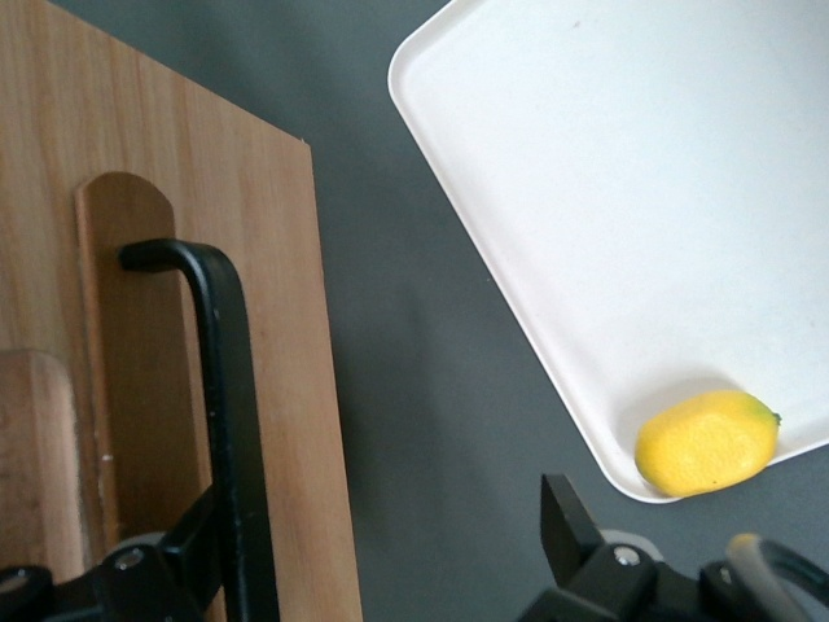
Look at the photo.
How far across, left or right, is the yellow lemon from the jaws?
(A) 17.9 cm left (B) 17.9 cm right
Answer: B
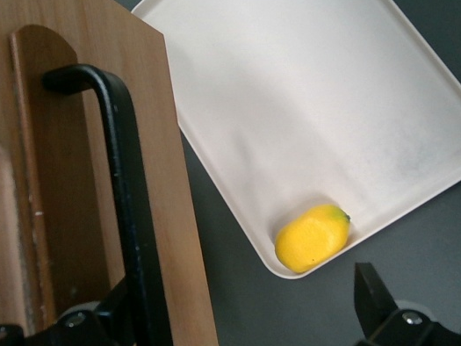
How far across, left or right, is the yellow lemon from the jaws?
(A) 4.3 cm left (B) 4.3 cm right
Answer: B
